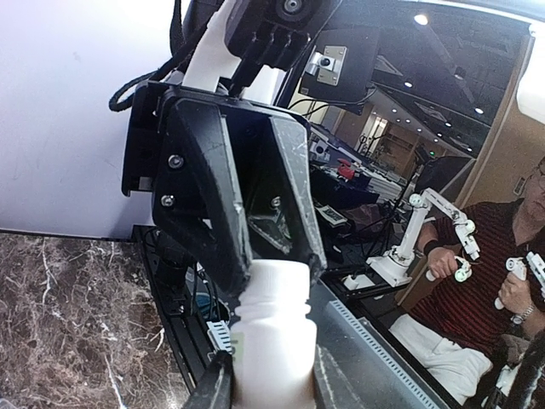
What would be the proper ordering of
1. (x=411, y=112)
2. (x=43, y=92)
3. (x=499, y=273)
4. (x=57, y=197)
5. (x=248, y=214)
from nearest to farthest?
(x=248, y=214) → (x=43, y=92) → (x=57, y=197) → (x=499, y=273) → (x=411, y=112)

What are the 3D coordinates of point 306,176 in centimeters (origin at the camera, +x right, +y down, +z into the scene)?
(1.8, -1.2, 12.4)

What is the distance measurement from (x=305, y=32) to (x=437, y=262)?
2.846 feet

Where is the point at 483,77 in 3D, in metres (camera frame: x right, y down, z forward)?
(3.131, -1.837, 3.114)

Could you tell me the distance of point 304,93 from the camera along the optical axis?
0.814 m

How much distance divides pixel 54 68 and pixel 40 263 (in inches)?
15.61

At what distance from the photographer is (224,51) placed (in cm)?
13.5

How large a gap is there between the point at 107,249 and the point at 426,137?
4.970m

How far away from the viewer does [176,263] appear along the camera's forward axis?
1.808ft

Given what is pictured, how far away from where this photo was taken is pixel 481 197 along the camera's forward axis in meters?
1.828

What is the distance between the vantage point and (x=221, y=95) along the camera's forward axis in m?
0.144

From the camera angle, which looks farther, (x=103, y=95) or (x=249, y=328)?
(x=103, y=95)

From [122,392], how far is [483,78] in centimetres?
484.8

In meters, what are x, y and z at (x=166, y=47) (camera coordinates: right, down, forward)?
(-0.212, -0.338, 0.539)

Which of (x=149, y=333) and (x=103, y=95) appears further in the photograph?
(x=103, y=95)

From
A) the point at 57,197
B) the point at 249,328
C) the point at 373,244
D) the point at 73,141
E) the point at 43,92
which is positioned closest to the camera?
the point at 249,328

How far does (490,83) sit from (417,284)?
3.254 metres

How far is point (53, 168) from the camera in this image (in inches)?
21.14

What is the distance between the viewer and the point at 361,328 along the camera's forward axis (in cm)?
70.3

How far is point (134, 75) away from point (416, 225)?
0.973m

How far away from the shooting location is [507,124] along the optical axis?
1.646 metres

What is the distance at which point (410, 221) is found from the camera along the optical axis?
961 millimetres

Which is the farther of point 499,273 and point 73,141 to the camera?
point 499,273
